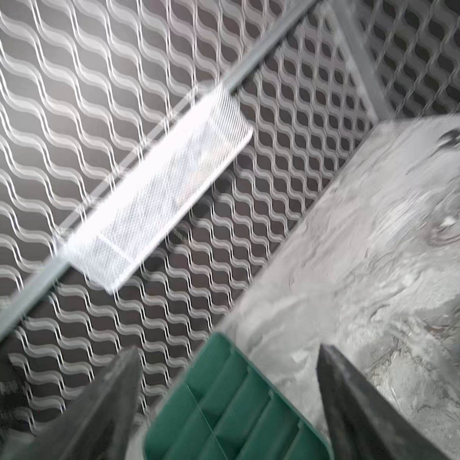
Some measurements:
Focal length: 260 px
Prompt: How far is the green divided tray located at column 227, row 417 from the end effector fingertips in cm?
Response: 42.7 centimetres

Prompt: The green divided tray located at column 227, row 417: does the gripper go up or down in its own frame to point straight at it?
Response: down

